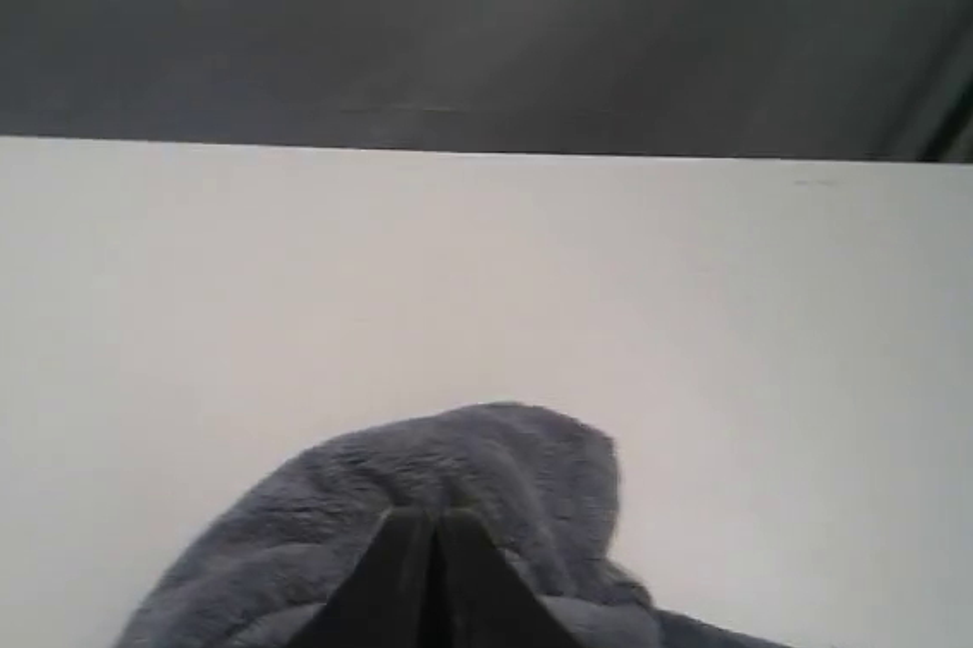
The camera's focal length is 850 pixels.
> Is the closest approach of the TCP's axis to the towel at <475, 464> within 3.5cm? Return a boolean.
False
> What is the forward (approach-axis) distance from the jaw tips to the towel at <475, 464> in centimetres?
15.4
